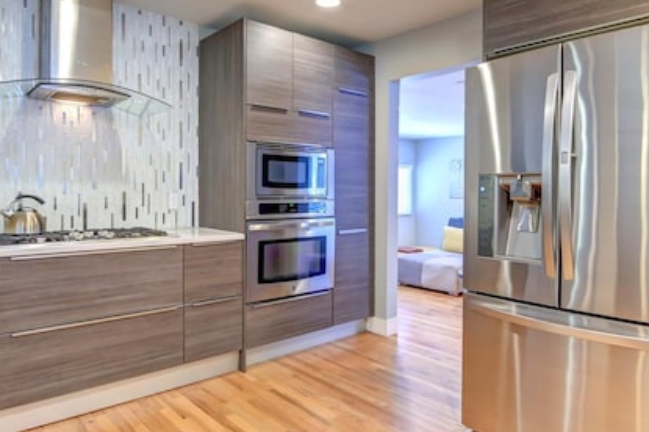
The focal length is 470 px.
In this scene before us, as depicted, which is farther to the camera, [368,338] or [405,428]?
[368,338]

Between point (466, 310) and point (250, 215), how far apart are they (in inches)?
60.0

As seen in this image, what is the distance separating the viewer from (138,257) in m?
2.62

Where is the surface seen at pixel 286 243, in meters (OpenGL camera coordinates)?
(-0.27, -0.19, -3.37)

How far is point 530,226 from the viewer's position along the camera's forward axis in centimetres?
212

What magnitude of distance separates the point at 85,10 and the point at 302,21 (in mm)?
1465

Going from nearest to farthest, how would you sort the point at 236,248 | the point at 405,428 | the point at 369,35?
the point at 405,428, the point at 236,248, the point at 369,35

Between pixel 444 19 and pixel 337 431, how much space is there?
2773 millimetres

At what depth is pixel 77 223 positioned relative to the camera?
9.72 ft

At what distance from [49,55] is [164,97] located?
0.86m

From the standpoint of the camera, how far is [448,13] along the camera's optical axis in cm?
323

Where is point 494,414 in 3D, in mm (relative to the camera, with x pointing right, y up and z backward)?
(785, -910, -2224)

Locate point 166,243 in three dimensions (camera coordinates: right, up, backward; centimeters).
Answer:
(-92, -16, -272)

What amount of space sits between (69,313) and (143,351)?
470 mm

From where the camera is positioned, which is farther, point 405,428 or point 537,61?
point 405,428

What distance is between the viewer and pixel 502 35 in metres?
2.25

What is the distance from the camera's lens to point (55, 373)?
2366mm

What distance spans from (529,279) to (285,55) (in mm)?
2191

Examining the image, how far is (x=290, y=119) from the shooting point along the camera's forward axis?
11.0 feet

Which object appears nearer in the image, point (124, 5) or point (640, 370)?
point (640, 370)

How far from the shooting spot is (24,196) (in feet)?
8.73

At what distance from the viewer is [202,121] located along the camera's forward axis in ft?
11.4

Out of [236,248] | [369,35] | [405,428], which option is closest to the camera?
[405,428]
